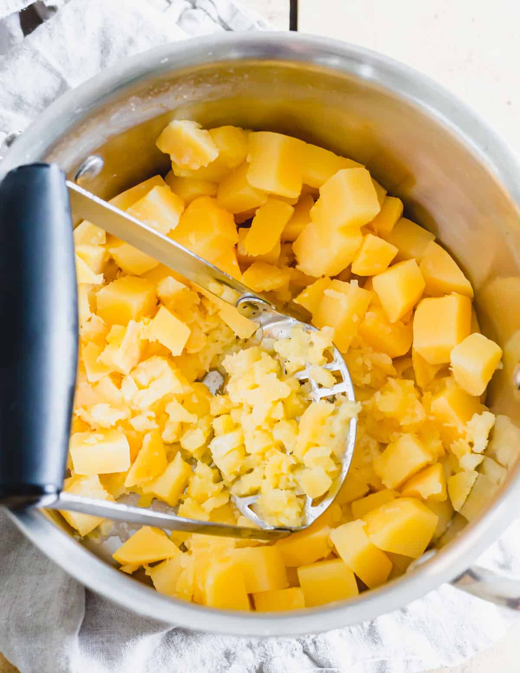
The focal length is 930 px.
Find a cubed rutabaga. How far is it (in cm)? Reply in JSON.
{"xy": [401, 527], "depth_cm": 33.5}
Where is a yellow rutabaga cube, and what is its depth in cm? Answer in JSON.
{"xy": [225, 158], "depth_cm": 36.3}
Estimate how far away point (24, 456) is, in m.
0.268
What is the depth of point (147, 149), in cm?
36.2
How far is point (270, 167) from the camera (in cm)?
35.6
